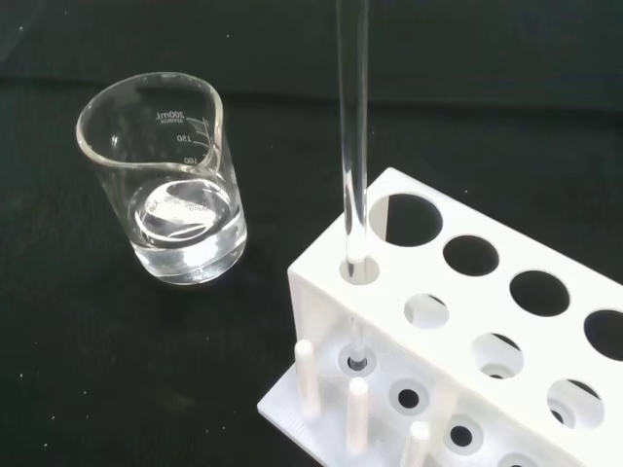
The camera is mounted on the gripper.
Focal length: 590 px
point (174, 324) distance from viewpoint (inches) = 12.7
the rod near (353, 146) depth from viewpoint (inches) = 7.4
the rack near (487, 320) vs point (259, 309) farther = point (259, 309)
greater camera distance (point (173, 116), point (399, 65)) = point (399, 65)
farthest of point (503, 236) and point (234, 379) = point (234, 379)
